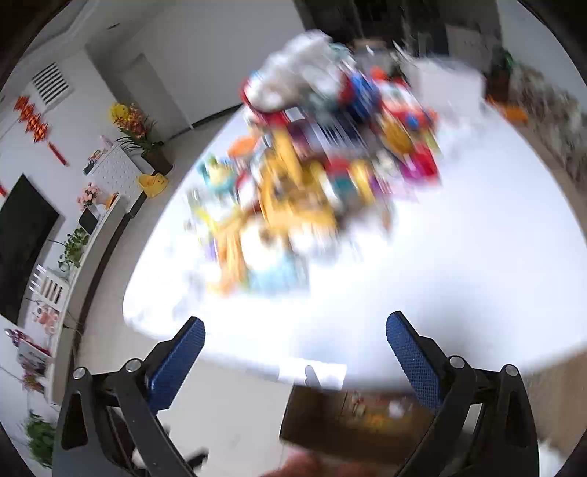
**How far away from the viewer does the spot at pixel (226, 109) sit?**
The spot at pixel (226, 109) sits about 3.05 m away.

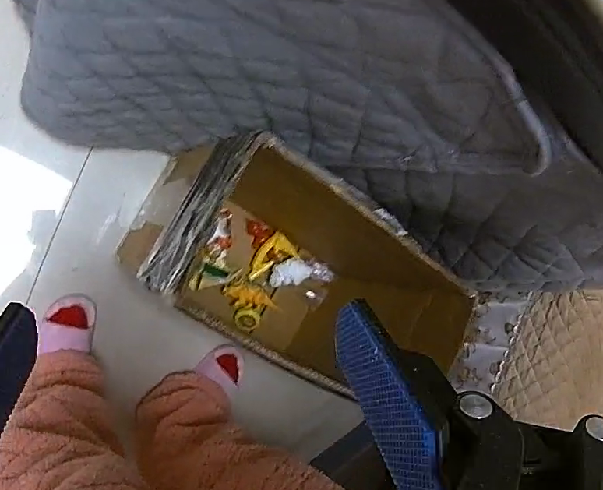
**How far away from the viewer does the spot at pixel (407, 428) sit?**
The spot at pixel (407, 428) sits about 0.08 m away.

